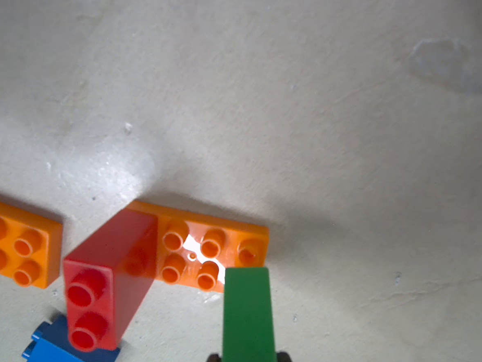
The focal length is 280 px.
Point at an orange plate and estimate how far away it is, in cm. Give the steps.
Pixel: (204, 245)
Edge pixels: (185, 285), (200, 214)
Span in the image = sqrt((200 - 185)**2 + (285 - 214)**2) = 73 px
Actual span ~ 3.3 cm
Distance from the camera = focal length * actual span / span in the image = 280 * 3.3 / 73 = 12.7 cm
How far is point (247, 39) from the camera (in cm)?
10.1
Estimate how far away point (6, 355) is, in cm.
16.9
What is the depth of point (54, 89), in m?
0.112
